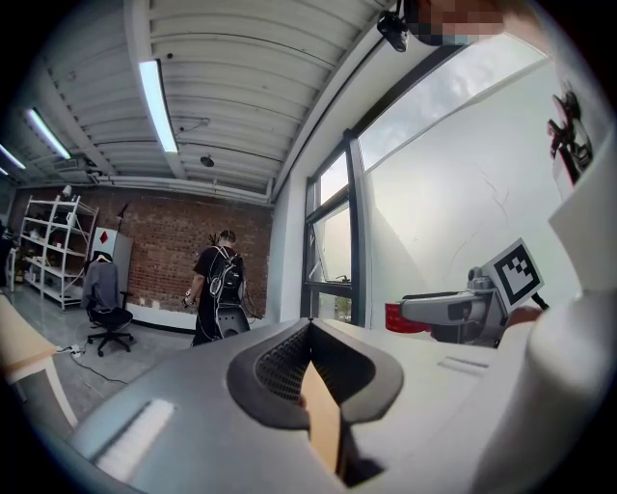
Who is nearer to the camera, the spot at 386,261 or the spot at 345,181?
the spot at 386,261
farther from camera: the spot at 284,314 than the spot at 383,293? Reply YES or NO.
YES
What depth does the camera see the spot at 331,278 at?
1.55 m
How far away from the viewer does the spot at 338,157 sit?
1.55 m
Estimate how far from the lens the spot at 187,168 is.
2.05 m
